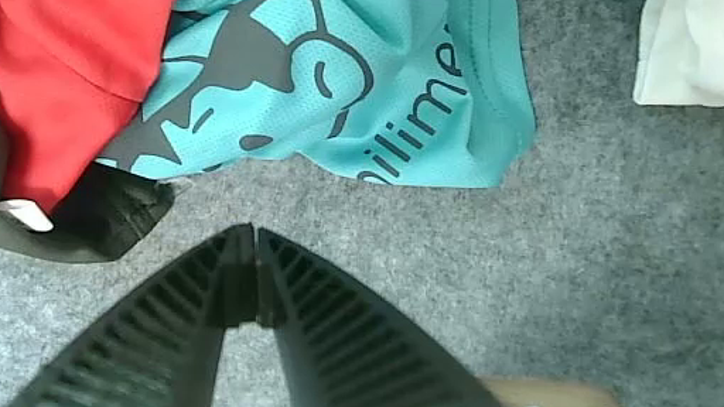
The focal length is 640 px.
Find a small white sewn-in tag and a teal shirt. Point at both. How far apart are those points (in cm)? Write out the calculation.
Small white sewn-in tag: at (27, 212), depth ≈ 19.2 cm
Teal shirt: at (334, 40), depth ≈ 17.8 cm
Difference across the image ≈ 10.4 cm
Depth difference = 19.2 - 17.8 = 1.4 cm
Distance = √(difference across the image² + depth difference²) = √(10.4² + 1.4²) = 10.5 cm
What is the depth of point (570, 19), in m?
0.219
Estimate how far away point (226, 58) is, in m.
0.186
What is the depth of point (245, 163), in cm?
24.1
